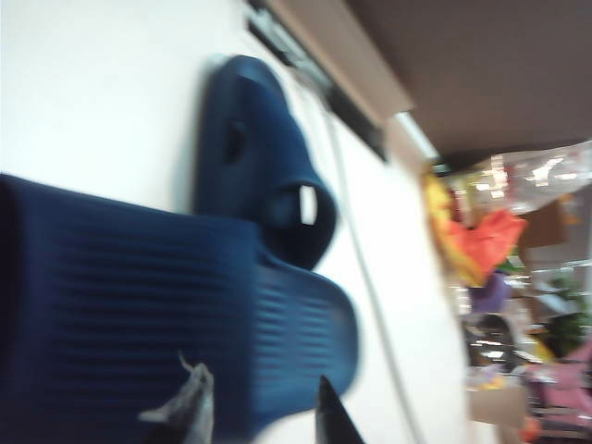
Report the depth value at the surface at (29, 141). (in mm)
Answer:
Its depth is about 207 millimeters.
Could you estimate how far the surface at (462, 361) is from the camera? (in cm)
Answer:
That's 86.0 centimeters.
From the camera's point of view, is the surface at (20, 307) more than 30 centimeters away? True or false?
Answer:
False.
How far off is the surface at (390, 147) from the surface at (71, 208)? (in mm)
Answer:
Best guess: 638 millimeters.
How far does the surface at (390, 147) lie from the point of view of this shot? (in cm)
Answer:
Its depth is about 73.6 centimeters.
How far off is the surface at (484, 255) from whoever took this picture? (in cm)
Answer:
Somewhere near 86.5 centimeters.
